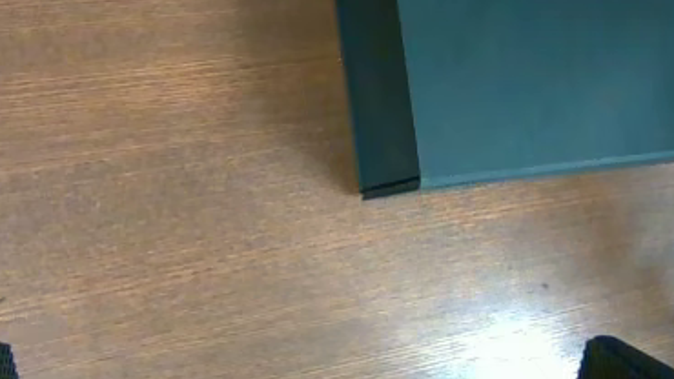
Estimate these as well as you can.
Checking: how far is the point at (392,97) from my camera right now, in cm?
27.4cm

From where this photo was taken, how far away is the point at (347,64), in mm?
328mm

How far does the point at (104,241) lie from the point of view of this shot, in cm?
29.6cm

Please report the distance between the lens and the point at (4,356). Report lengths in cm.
9.0cm

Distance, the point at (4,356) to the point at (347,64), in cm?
26.3cm

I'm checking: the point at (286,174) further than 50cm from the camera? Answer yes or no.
No

